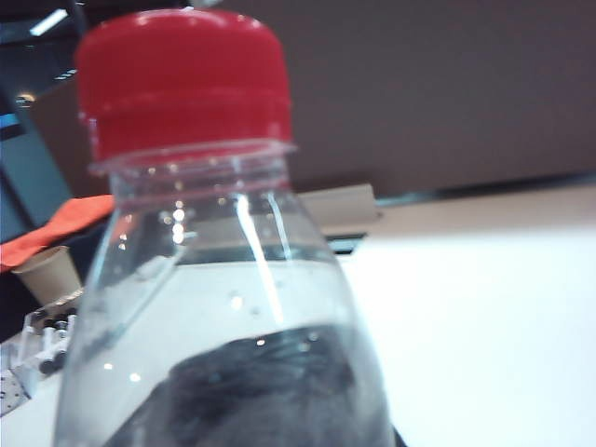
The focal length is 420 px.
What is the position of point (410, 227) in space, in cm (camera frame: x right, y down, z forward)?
(13.7, 0.7, 54.2)

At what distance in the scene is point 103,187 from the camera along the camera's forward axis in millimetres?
892

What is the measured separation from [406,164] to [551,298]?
26.3 centimetres

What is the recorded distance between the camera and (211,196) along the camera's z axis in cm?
8.3

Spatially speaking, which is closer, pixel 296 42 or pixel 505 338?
pixel 505 338

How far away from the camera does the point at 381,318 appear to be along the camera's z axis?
0.389 metres

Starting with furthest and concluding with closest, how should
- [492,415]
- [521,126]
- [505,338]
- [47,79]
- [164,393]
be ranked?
[47,79] > [521,126] > [505,338] > [492,415] > [164,393]

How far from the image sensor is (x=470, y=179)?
52.3 cm

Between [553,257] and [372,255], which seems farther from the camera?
[372,255]

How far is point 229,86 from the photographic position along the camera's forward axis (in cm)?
8.1

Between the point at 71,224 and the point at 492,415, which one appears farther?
the point at 71,224

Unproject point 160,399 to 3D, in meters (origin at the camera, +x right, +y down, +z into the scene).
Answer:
(-0.024, 0.030, 0.073)

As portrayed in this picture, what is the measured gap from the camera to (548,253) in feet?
1.277

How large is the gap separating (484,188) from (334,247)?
0.715 feet

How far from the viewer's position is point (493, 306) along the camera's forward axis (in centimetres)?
34.9

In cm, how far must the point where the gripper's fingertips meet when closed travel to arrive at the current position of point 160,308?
3.3

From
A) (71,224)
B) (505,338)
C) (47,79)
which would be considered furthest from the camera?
(47,79)

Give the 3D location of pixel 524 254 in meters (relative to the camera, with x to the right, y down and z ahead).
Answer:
(0.209, 0.031, 0.403)

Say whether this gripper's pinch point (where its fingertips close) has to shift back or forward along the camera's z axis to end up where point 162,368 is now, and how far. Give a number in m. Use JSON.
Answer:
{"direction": "back", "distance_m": 0.022}

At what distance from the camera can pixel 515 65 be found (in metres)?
0.440

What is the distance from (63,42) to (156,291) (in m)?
3.984

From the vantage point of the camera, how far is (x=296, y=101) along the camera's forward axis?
22.87 inches

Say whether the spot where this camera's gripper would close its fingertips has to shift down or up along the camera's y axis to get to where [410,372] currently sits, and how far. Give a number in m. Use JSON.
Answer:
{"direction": "down", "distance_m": 0.074}

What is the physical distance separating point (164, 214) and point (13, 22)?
3.895 meters

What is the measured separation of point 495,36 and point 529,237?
0.680 feet

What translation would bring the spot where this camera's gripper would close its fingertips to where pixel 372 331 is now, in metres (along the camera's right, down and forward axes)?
(0.070, 0.060, 0.279)
